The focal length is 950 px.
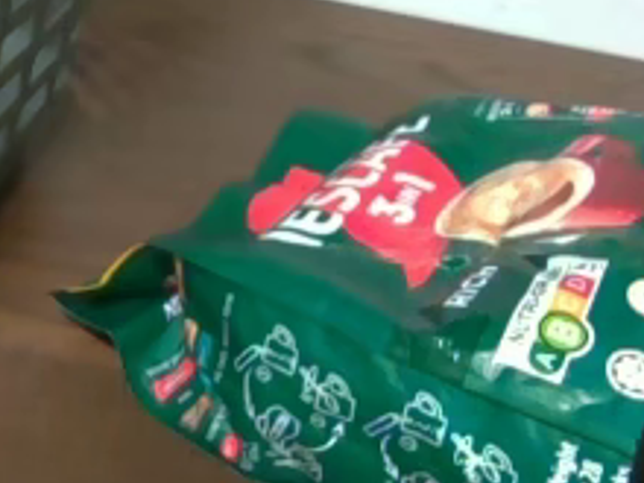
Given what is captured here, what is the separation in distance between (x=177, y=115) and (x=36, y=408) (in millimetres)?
198

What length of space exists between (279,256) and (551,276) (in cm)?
7.8

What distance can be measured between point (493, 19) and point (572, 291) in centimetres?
40.4

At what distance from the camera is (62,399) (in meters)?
0.309

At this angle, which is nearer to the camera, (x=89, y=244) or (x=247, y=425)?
(x=247, y=425)

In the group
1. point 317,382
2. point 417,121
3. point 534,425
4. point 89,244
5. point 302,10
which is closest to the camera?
point 534,425

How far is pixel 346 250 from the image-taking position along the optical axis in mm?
321

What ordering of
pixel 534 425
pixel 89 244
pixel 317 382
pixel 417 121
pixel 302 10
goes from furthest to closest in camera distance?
pixel 302 10 → pixel 417 121 → pixel 89 244 → pixel 317 382 → pixel 534 425

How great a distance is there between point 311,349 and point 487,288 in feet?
0.167

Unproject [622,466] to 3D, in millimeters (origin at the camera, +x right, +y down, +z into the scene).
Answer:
(68, 52, 249)

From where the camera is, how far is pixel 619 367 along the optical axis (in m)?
0.257

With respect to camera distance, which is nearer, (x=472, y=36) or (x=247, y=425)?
(x=247, y=425)

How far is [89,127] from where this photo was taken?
0.433m

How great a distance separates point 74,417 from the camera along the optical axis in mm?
305

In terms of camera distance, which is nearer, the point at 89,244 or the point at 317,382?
the point at 317,382

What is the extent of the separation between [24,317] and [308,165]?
0.157m

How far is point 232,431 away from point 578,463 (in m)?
0.103

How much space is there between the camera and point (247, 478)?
0.309 meters

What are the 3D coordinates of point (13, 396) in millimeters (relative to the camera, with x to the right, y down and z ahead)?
(-100, 51, 303)

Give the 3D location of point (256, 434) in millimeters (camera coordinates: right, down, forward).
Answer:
(-21, 58, 299)

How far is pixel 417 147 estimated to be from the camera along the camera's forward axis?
383 millimetres

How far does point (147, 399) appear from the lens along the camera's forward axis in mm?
318

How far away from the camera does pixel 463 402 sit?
0.853 ft
